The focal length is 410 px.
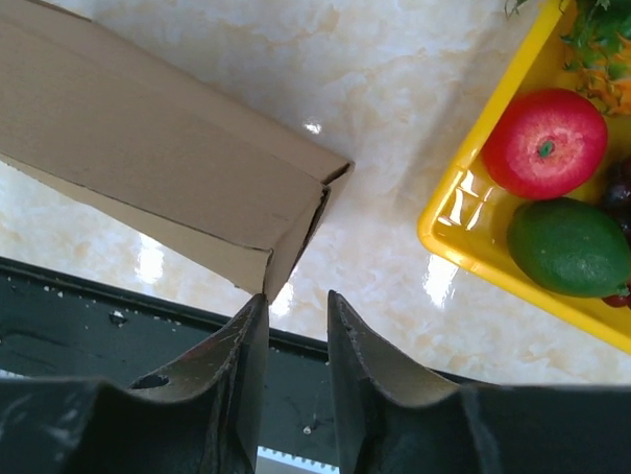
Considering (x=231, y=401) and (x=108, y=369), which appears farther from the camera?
(x=108, y=369)

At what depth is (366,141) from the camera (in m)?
0.348

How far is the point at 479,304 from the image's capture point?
1.197 feet

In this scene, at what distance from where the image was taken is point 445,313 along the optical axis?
1.217 ft

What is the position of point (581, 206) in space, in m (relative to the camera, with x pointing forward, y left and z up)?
(0.288, -0.187, 0.022)

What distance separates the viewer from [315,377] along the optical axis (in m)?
0.400

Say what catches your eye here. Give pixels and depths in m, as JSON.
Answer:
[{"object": "green lime", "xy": [569, 246], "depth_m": 0.278}, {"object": "yellow tray", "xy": [450, 226], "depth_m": 0.343}, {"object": "red apple", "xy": [544, 143], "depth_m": 0.263}]

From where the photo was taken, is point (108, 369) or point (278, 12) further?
point (108, 369)

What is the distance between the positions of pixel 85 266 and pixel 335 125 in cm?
29.0

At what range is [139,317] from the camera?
41.4 centimetres

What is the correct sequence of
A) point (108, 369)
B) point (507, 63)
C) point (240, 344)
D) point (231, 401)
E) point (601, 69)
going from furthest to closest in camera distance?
point (108, 369)
point (507, 63)
point (601, 69)
point (240, 344)
point (231, 401)

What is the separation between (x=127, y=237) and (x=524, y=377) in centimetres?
40.0

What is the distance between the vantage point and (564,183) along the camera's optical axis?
0.270 m

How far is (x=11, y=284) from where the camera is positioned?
0.427 meters

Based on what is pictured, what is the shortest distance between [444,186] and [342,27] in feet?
0.511

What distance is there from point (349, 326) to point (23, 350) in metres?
0.478

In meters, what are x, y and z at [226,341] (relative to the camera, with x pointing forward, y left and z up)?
(0.096, 0.021, -0.025)

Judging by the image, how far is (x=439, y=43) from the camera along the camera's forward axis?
1.061ft
